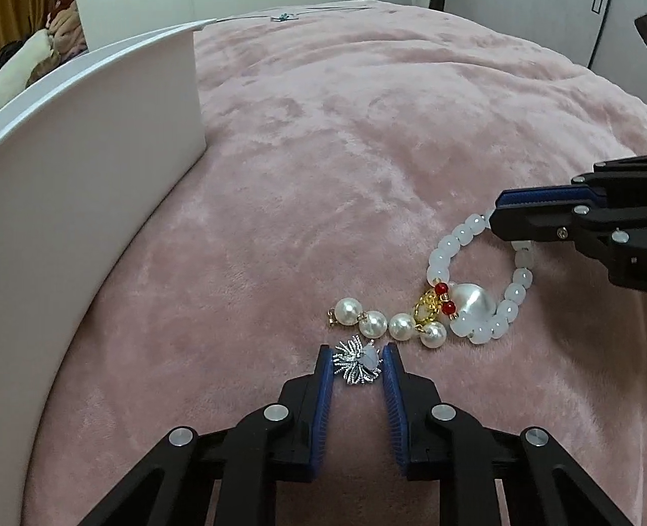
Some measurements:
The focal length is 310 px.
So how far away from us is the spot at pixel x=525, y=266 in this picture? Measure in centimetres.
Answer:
13.6 centimeters.
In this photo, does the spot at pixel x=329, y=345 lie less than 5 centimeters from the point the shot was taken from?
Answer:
No.
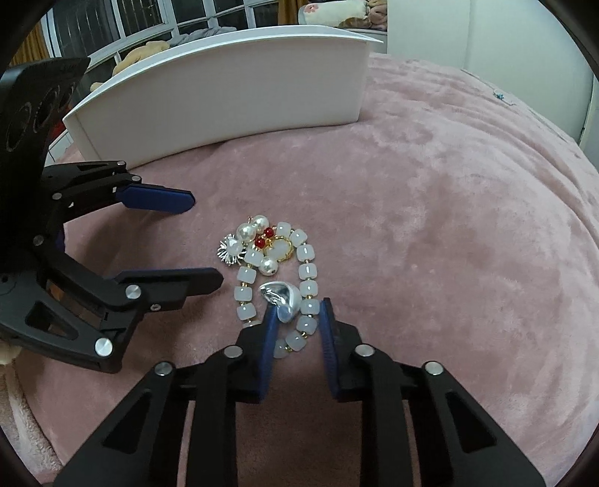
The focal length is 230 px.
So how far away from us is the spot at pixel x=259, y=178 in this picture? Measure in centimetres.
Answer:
16.2 centimeters.
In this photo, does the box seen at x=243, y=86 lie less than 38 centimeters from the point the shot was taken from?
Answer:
Yes.
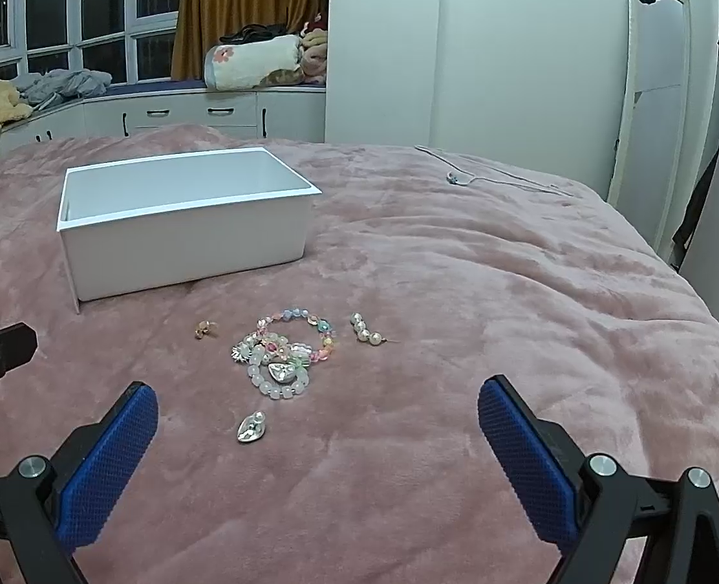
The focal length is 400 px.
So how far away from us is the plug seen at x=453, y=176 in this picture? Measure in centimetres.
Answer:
72.3 centimeters.
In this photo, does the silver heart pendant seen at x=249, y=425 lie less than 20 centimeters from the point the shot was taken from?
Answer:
No.
